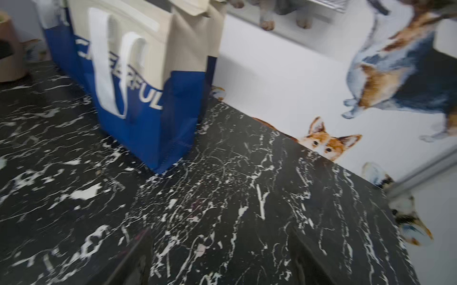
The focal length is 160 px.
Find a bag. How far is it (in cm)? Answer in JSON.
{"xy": [141, 45], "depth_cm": 21.4}
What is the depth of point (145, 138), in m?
0.292
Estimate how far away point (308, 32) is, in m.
0.438
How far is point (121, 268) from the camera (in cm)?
6.5
